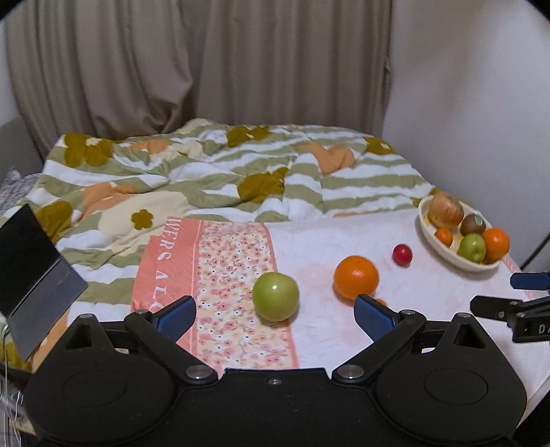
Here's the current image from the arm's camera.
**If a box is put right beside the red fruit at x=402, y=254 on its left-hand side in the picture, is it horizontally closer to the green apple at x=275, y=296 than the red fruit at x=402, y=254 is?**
yes

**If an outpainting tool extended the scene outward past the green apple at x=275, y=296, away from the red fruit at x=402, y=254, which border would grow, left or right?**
left

